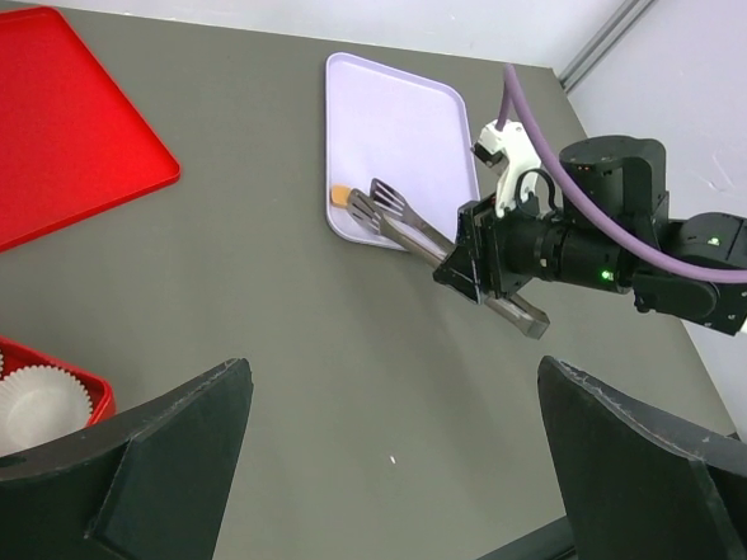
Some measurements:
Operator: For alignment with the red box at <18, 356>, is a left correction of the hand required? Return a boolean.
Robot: true
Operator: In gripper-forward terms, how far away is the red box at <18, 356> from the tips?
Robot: 13.4 cm forward.
